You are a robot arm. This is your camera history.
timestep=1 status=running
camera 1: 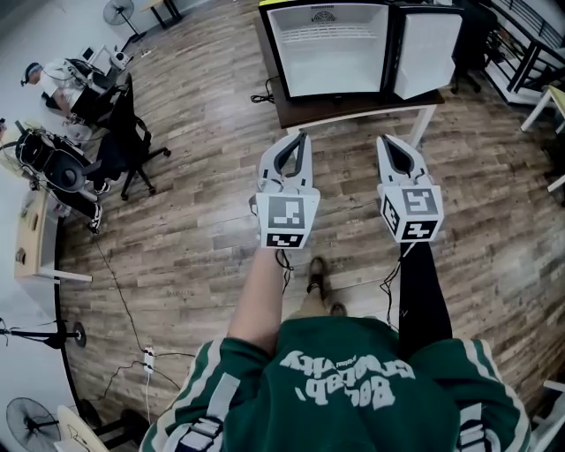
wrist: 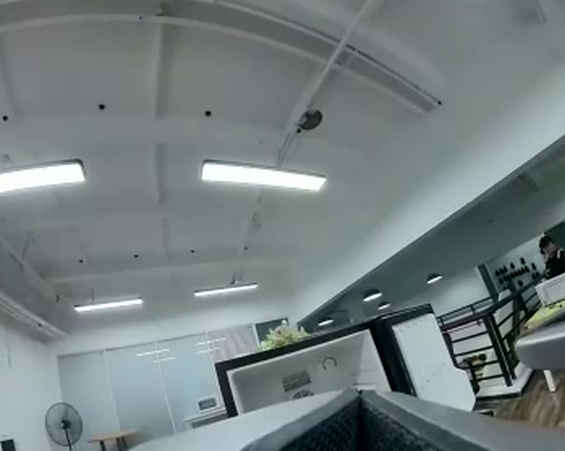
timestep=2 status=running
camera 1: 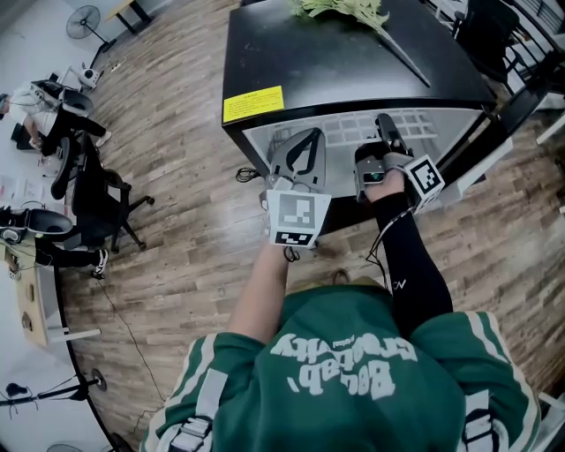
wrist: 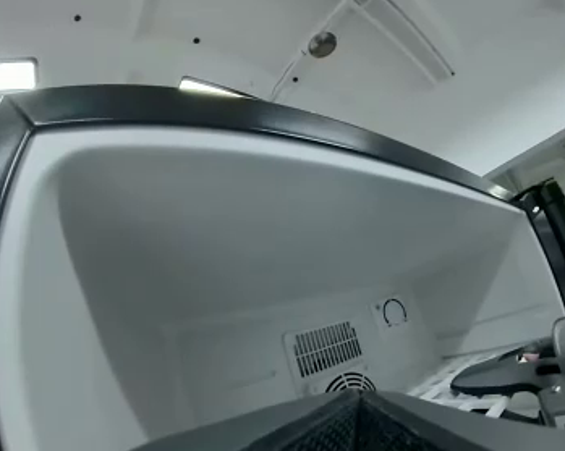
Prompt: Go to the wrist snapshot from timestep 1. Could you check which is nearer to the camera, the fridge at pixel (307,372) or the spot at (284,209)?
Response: The fridge at pixel (307,372) is closest.

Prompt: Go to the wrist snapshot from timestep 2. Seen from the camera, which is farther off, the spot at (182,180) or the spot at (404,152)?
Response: The spot at (404,152).

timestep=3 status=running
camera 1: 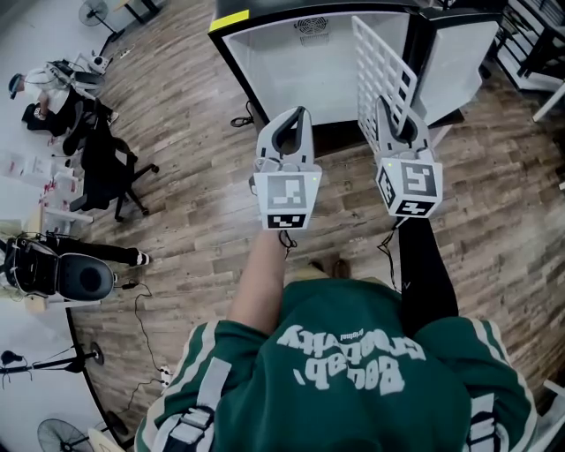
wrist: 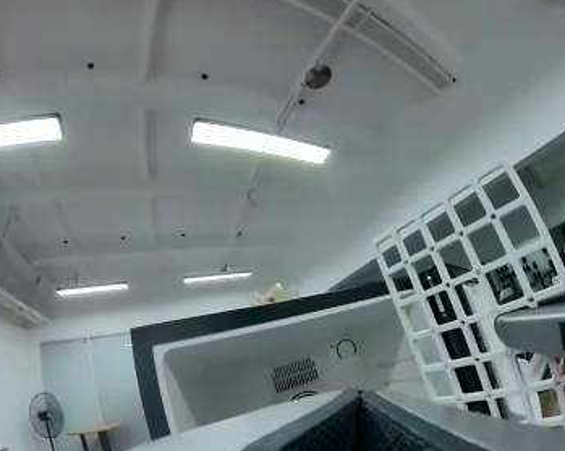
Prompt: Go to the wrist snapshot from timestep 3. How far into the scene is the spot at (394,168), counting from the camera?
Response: The depth is 3.01m.

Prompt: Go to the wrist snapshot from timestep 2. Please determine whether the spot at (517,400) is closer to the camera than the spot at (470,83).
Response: Yes

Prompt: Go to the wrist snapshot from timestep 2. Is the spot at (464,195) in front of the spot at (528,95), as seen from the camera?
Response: Yes

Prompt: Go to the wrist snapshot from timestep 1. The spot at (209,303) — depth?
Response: That's 5.70m.

